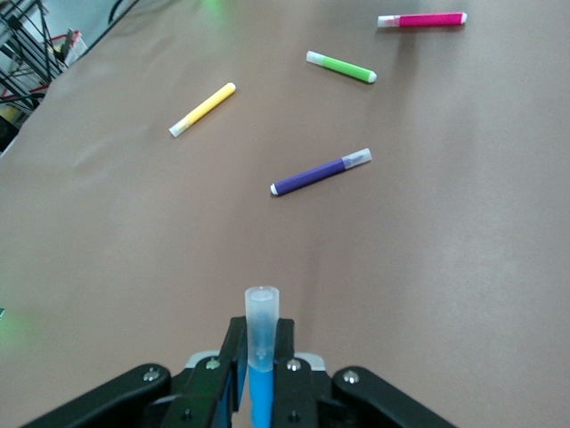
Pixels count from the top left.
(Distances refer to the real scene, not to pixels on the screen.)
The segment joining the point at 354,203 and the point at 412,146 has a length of 10.7 centimeters.
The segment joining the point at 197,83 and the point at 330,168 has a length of 34.7 centimeters.
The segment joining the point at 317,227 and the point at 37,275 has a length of 40.9 centimeters.
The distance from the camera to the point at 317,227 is 40.6 centimeters.
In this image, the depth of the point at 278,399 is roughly 9.6 centimeters.
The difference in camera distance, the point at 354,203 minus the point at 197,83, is -22.0 centimeters.
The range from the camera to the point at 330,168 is 43.2 centimeters.
